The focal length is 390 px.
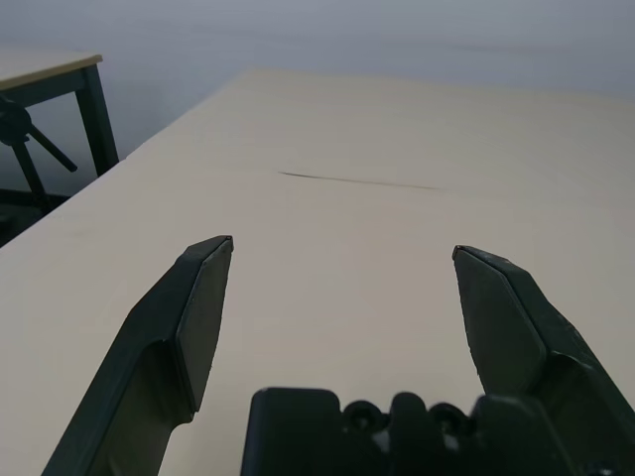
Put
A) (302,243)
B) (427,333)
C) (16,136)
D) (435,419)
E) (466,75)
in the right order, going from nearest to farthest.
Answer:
(435,419) < (427,333) < (302,243) < (16,136) < (466,75)

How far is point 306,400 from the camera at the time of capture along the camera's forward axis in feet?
0.207

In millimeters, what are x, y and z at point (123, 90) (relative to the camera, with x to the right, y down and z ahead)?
(-646, -502, 1306)

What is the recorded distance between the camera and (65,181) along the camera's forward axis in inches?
65.18

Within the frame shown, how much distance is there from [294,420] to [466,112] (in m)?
0.633

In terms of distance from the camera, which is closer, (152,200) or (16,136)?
(152,200)

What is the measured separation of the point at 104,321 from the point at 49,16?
1.374m

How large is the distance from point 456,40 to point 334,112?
0.438 metres

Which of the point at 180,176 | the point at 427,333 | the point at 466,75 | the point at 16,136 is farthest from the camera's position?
the point at 466,75

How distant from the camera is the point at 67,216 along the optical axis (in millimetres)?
333

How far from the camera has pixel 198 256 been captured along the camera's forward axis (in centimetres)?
10.0

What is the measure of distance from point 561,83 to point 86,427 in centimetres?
101.9

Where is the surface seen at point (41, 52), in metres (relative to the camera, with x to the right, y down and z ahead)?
(-0.688, -0.472, 0.975)

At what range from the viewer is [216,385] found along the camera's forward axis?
0.195 metres

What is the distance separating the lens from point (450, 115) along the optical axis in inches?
23.13

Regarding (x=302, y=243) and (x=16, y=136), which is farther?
(x=16, y=136)

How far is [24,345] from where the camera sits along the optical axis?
21.5 centimetres

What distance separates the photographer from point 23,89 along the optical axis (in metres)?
0.769

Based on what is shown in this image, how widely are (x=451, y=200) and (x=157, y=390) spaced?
1.096ft

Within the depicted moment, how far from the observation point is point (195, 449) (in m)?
0.168

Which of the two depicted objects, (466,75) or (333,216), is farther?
(466,75)

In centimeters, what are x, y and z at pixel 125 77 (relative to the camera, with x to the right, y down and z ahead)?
(-62.0, -52.8, 126.4)

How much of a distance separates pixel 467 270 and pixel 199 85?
4.026ft
